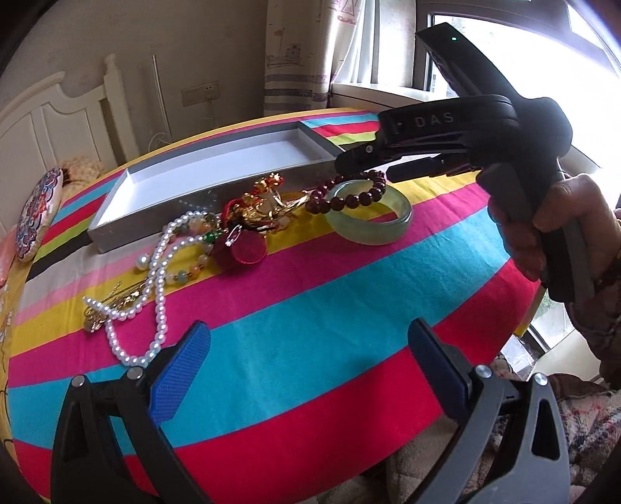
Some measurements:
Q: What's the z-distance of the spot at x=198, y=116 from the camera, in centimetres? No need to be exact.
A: About 89 cm from the camera.
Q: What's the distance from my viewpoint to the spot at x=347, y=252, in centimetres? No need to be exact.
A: That's 18 cm.
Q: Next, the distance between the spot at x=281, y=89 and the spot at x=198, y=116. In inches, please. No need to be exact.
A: Around 18 in, point to point.
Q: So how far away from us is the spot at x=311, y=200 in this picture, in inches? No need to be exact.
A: Close to 8 in.
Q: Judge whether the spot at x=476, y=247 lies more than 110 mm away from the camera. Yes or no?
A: yes
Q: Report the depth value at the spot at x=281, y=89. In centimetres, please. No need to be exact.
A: The spot at x=281, y=89 sits about 73 cm away.
